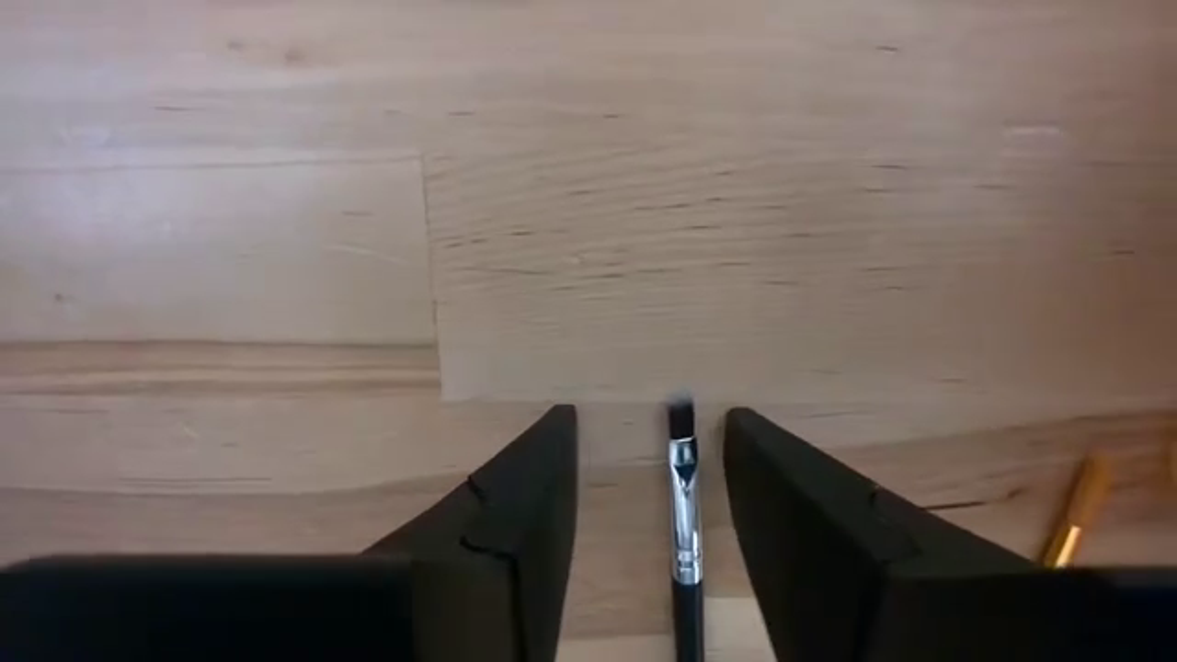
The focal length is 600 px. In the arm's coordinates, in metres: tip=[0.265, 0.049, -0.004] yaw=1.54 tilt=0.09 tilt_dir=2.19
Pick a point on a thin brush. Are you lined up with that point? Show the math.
Thin brush: pixel (681, 525)
Where the gripper would land: (644, 433)
Error right in the picture ≈ 0.008 m
Error up in the picture ≈ -0.021 m
Picture right, in the arm's axes = (cos(yaw), sin(yaw)) = (cos(1.54), sin(1.54)) = (0.031, 1.000)
Picture up, in the arm's axes = (-sin(yaw), cos(yaw)) = (-1.000, 0.031)
Move = error right · picture right + error up · picture up = 0.008 · (0.031, 1.000) + (-0.021) · (-1.000, 0.031) = (0.021, 0.007) m
Goal = tip + move = (0.265, 0.049) + (0.021, 0.007) = (0.286, 0.056) m
Length of the move = √(0.021² + 0.007²) = 0.022 m
Lined up (within 0.02 m)? 0.022 ≥ 0.02, so no
